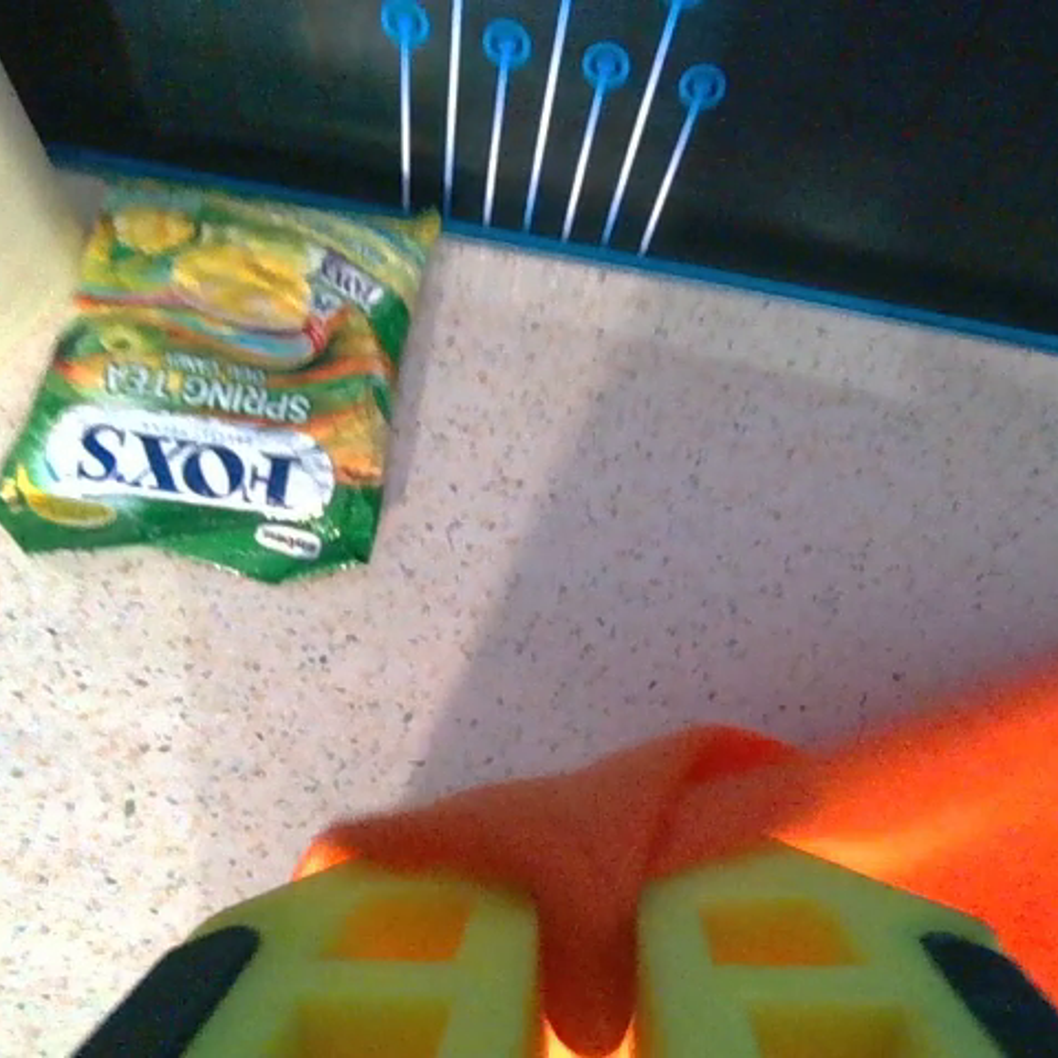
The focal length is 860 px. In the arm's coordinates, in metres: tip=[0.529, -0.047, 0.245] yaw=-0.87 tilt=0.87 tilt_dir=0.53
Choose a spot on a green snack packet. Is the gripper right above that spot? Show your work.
Green snack packet: pixel (201, 419)
Going straight down, the gripper lands at: (586, 843)
Gap right in the picture: about -0.103 m
Gap up in the picture: about 0.147 m
Picture right, in the arm's axes = (cos(yaw), sin(yaw)) = (cos(-0.87), sin(-0.87)) = (0.645, -0.764)
Picture up, in the arm's axes = (-sin(yaw), cos(yaw)) = (0.764, 0.645)
Move = gap right * picture right + gap up * picture up = -0.103 * (0.645, -0.764) + 0.147 * (0.764, 0.645) = (0.046, 0.174) m
Goal = tip + move = (0.529, -0.047) + (0.046, 0.174) = (0.575, 0.127) m
Length of the move = sqrt(0.046^2 + 0.174^2) = 0.180 m
Lined up (within 0.02 m)? 0.180 >= 0.02, so no
